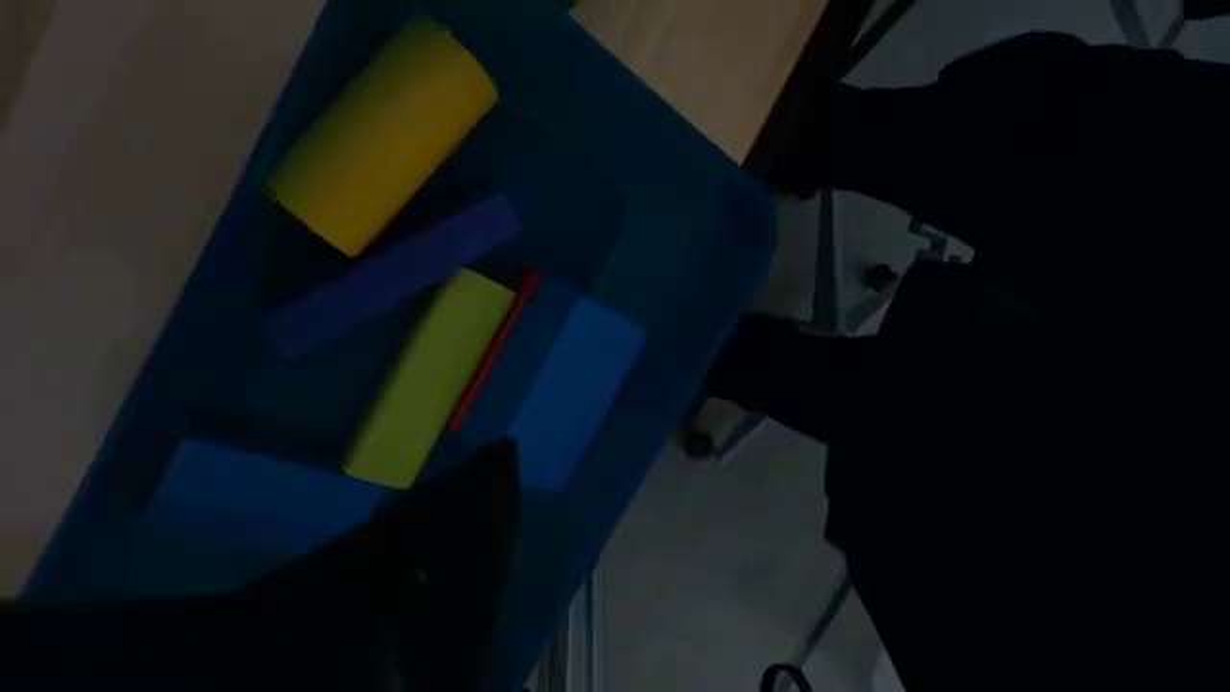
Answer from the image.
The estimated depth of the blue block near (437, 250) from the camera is 17.0 cm.
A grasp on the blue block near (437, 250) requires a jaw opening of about 1.4 cm.
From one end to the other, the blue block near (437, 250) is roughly 7.1 cm.
